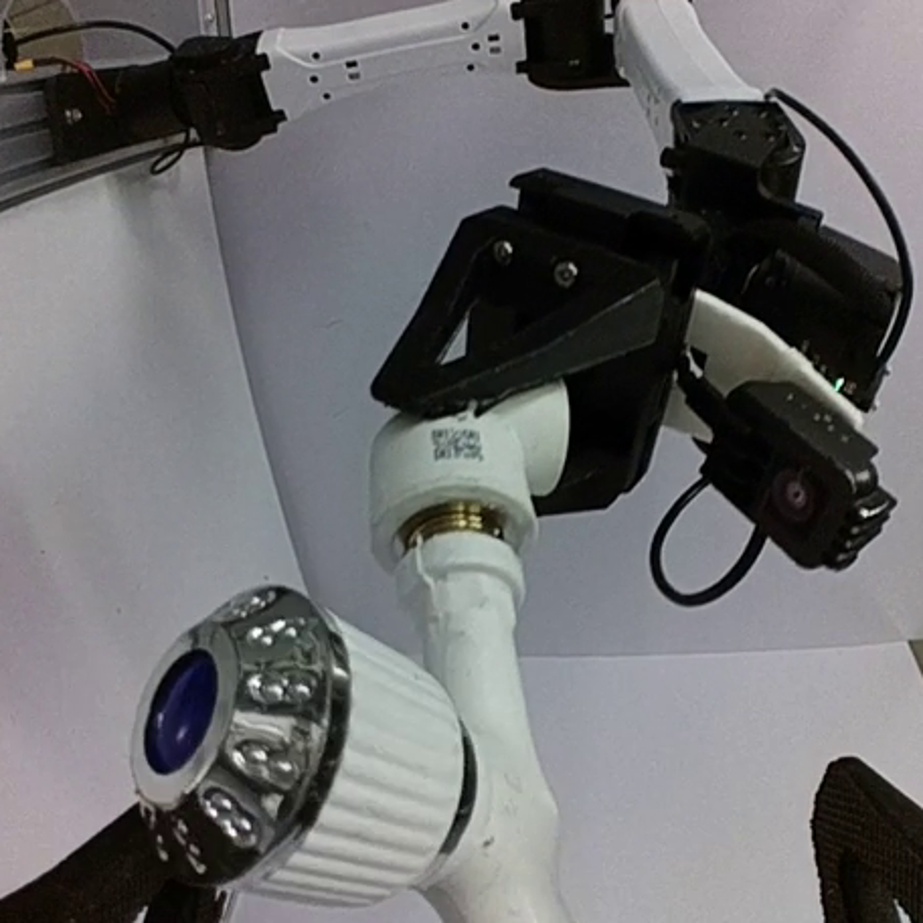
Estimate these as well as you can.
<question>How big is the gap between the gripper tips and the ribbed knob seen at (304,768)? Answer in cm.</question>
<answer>3.8 centimetres</answer>
